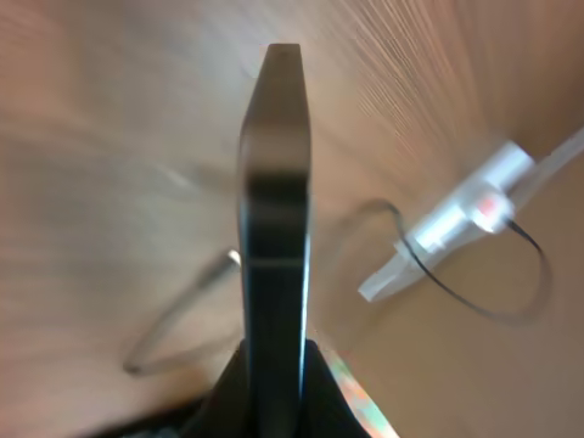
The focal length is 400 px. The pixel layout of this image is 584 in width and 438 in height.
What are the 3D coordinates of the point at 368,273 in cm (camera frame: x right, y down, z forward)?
(10.3, 7.4, 54.4)

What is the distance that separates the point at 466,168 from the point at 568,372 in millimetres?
565

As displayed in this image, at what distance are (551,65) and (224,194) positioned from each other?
33.9cm

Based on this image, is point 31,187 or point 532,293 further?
point 532,293

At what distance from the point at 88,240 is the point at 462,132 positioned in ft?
1.058

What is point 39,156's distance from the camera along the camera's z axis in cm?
14.2

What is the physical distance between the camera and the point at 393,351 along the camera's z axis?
36.24 inches

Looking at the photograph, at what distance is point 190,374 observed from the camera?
0.426 m

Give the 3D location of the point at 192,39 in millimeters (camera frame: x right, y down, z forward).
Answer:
(-37, -66, 144)

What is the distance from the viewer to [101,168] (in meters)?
0.161

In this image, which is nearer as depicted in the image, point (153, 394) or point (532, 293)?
point (153, 394)

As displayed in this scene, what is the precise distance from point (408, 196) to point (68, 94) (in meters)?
0.336

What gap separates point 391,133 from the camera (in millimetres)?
285

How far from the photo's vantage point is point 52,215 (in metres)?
0.164

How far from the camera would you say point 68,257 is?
18.8 centimetres

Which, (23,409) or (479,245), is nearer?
(23,409)

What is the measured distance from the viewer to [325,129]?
9.25 inches

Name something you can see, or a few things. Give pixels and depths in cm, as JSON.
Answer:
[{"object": "phone", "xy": [278, 208], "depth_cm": 5.1}]
